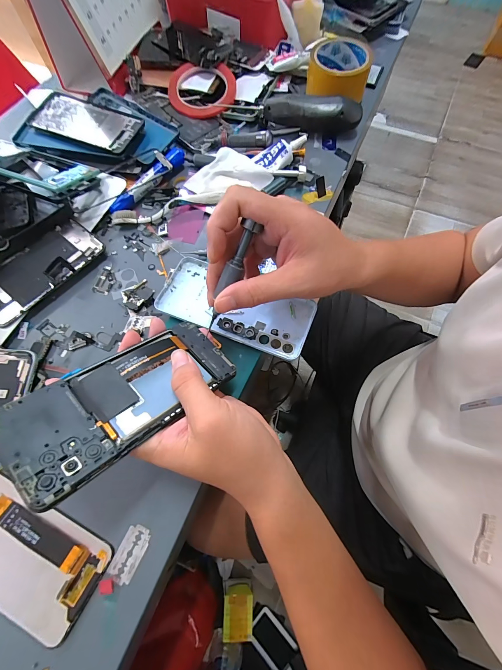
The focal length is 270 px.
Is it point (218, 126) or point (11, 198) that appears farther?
point (218, 126)

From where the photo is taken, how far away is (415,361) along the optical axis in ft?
1.175

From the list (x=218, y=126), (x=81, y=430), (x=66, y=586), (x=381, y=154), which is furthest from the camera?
(x=381, y=154)

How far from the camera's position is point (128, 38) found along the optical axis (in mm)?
483

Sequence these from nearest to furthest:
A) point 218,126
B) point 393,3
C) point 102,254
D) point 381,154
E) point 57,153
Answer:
1. point 102,254
2. point 57,153
3. point 218,126
4. point 393,3
5. point 381,154

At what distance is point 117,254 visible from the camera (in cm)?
35.9

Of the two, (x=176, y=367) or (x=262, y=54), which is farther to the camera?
(x=262, y=54)

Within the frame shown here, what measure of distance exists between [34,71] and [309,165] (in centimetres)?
231.1

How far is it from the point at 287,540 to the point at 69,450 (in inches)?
6.45

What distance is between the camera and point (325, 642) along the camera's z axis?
0.184 metres

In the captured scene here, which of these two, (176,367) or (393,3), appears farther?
(393,3)

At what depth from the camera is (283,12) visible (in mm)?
472

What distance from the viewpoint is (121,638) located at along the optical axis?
0.201 metres

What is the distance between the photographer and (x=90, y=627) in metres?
0.203

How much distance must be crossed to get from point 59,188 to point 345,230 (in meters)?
1.198

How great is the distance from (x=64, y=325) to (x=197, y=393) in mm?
220

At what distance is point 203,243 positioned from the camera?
358mm

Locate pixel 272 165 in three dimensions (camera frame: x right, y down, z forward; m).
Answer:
(0.031, -0.232, 0.395)

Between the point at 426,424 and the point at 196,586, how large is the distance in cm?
79.2

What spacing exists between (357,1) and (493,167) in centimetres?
137.1

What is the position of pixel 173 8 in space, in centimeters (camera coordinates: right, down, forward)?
(-13.7, -58.3, 53.4)

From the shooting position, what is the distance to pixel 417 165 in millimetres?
1453

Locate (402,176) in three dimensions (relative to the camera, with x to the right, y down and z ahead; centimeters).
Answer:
(78.0, -79.8, 142.5)
